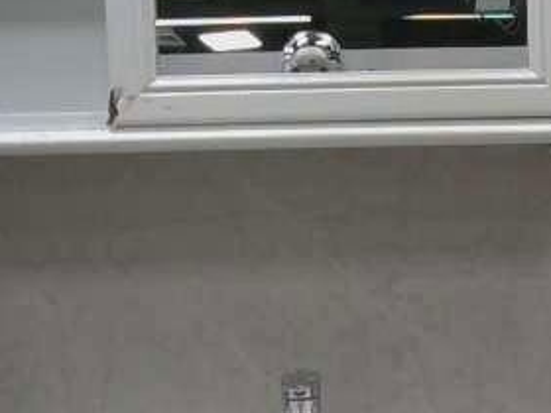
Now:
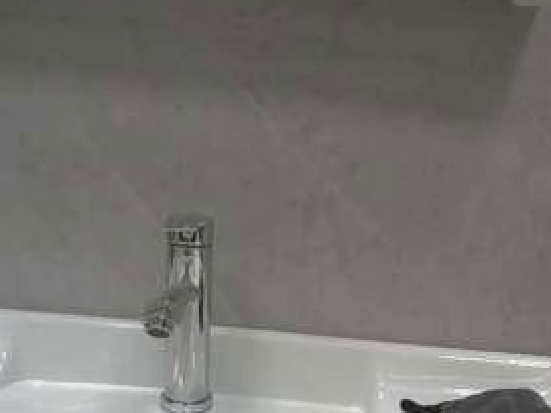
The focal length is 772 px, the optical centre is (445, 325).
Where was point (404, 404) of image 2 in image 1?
out of view
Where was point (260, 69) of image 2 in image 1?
[343, 240]
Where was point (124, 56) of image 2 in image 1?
[231, 245]
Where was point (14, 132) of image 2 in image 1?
[146, 319]
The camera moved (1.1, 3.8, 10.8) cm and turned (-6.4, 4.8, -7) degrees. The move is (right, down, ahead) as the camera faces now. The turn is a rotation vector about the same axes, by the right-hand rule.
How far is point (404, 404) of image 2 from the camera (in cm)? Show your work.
In image 1: out of view, so can't triangulate
Depth by eye ≈ 79.0 cm
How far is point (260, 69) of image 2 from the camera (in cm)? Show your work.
In image 1: (343, 240)
Lens distortion: small
Without the rotation = (343, 240) rotated by (6.4, -4.8, 7) degrees = (291, 133)
Disparity in y = 133 − 69 = 64 px
Pixels from centre = 133 − 325 = -192 px
Depth = (focal length × move down − pixels from centre × move ahead) ÷ disparity = (772 × 3.8 − (-192) × 10.8) ÷ 64 = (2933.6 − (-2073.6)) ÷ 64 = 5007.2 ÷ 64 = 78.2 cm
